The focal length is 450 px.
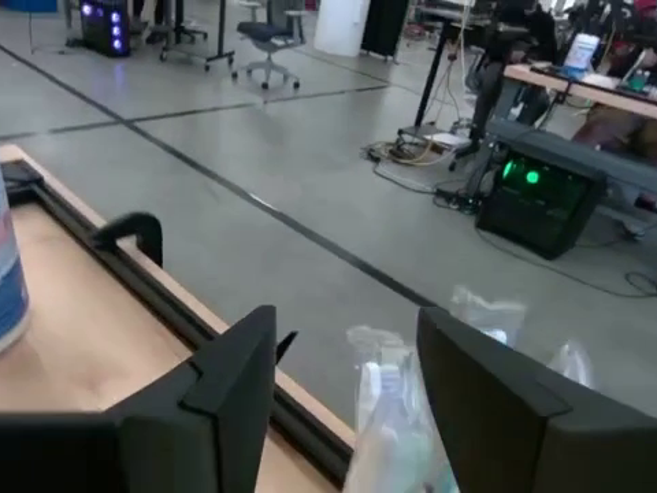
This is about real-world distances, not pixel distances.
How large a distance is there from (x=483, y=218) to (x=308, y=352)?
156.1 cm

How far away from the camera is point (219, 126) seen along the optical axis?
3174 mm

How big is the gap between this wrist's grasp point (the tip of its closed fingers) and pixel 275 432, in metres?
0.253

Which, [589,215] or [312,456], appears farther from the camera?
[589,215]

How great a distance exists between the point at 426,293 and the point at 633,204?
5.684ft

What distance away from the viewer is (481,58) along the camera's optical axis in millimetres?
3255

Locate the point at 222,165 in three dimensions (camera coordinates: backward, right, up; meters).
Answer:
(-2.675, -0.648, 0.495)

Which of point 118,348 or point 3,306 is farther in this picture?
point 118,348

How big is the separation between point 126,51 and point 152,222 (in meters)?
4.543

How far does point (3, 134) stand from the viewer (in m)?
2.426

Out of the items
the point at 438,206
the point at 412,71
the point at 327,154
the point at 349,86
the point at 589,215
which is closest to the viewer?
the point at 589,215

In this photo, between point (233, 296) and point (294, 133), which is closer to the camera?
point (233, 296)

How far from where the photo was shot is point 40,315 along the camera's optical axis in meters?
0.372

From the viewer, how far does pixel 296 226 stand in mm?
2253

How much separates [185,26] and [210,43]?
1.029 feet

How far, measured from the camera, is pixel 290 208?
2.393 metres

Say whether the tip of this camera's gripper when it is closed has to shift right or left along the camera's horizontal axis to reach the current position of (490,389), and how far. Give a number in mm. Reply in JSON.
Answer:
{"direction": "right", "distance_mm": 21}

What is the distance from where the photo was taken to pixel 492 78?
299.8 centimetres

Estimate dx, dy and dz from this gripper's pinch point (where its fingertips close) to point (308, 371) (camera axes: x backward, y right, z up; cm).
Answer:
(-137.5, -7.3, -40.0)

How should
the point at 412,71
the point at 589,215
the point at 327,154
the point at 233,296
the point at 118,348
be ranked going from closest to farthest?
the point at 118,348 < the point at 233,296 < the point at 589,215 < the point at 327,154 < the point at 412,71

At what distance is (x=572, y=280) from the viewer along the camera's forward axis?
2348 millimetres

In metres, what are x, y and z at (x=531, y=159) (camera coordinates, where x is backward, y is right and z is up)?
(-2.417, 1.078, 0.462)

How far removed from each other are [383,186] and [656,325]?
1575 millimetres

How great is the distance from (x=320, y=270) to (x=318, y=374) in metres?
0.592

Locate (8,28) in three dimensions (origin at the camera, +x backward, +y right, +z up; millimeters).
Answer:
(-4289, -3230, 2207)

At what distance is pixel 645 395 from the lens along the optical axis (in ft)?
5.669

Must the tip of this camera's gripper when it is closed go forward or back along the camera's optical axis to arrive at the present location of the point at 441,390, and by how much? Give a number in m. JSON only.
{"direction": "back", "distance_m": 0.019}
